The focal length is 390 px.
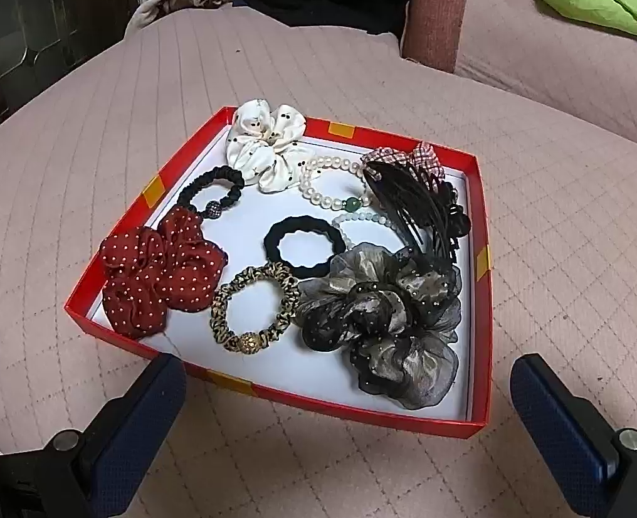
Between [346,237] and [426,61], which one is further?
[426,61]

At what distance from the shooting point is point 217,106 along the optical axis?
43.4cm

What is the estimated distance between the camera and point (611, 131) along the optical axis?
1.700 feet

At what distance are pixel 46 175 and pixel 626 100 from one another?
868 millimetres

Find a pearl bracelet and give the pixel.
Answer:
(326, 183)

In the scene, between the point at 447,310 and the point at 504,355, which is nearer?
the point at 447,310

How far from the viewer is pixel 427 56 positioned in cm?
58.6

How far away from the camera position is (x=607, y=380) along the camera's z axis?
22.2 centimetres

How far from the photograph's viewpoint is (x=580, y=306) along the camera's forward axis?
0.883 ft

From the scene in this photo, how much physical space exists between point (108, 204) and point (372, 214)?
0.783 feet

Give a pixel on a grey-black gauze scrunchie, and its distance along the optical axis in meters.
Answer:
[384,320], 0.204 meters

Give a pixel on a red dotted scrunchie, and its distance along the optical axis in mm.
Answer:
(158, 278), 225 mm

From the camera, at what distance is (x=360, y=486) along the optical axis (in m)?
0.185

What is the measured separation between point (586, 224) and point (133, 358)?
430 mm

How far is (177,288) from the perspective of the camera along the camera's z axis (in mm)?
232

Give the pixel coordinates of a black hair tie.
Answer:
(300, 242)

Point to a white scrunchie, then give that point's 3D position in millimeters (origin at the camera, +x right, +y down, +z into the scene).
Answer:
[264, 142], at (-49, -102, 330)

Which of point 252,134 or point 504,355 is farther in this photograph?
point 252,134

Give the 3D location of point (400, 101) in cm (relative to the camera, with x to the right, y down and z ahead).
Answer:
(10.5, -20.6, 46.7)

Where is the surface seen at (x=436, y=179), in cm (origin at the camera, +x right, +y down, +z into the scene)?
(9.5, -6.5, 29.9)

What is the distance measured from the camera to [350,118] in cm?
42.8

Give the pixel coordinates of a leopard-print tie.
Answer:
(255, 305)

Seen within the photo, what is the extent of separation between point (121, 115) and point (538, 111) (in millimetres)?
600
